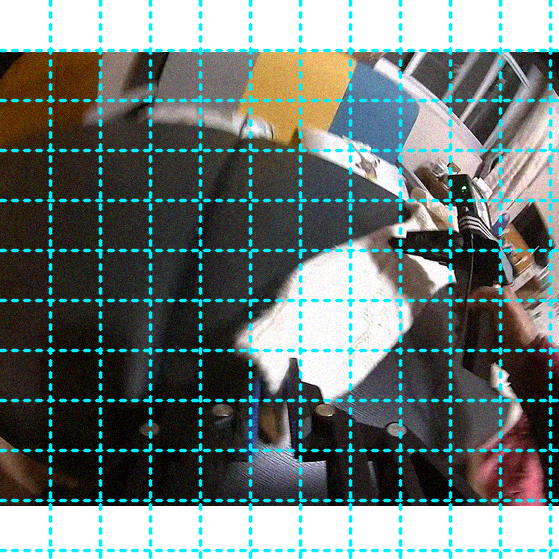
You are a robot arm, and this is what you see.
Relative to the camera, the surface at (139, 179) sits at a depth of 0.216 m.
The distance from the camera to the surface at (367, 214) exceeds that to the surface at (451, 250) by 0.155 m.
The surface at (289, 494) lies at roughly 0.098 m from the camera.
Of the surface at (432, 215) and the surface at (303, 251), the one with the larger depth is the surface at (432, 215).
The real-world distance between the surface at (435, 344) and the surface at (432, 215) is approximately 0.365 m.
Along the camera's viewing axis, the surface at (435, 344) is 0.224 m out.
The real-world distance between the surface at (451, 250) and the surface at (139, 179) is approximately 0.341 m.
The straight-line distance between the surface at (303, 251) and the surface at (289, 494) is 0.206 m.
